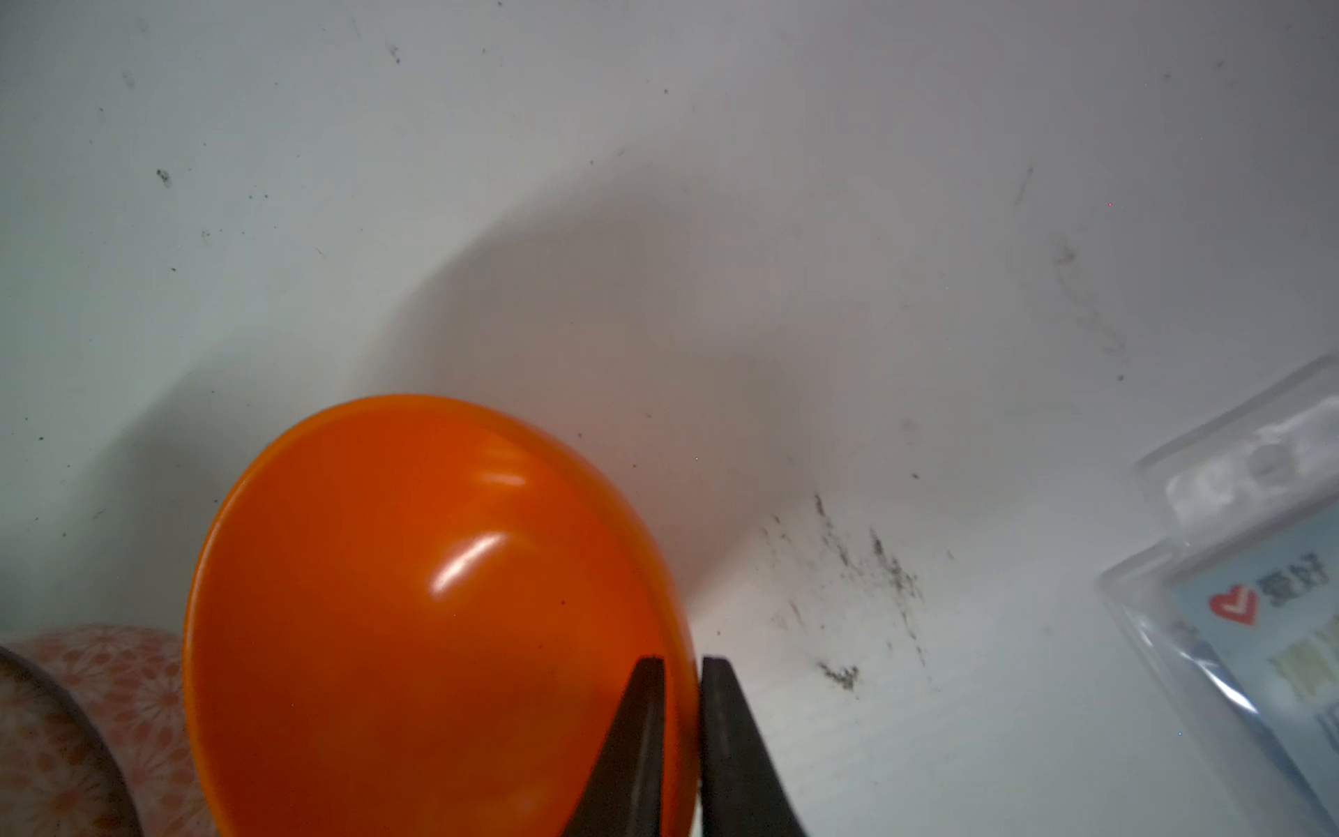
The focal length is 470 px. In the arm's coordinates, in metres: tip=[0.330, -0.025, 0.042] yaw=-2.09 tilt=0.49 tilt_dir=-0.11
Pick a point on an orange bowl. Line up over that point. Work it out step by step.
Orange bowl: at (434, 600)
Where the gripper would land: (703, 606)
Offset right in the image ≈ -0.072 m
Offset up in the image ≈ 0.003 m
Image right, in the arm's axes = (cos(yaw), sin(yaw)) = (cos(-2.09), sin(-2.09)) = (-0.496, -0.868)
Image up, in the arm's axes = (-sin(yaw), cos(yaw)) = (0.868, -0.496)
Move = offset right × image right + offset up × image up = -0.072 × (-0.496, -0.868) + 0.003 × (0.868, -0.496) = (0.038, 0.061) m
New position = tip + move = (0.330, -0.025) + (0.038, 0.061) = (0.368, 0.036) m
Length of the move = √(0.038² + 0.061²) = 0.072 m
Already lined up (within 0.02 m)? 0.072 ≥ 0.02, so no
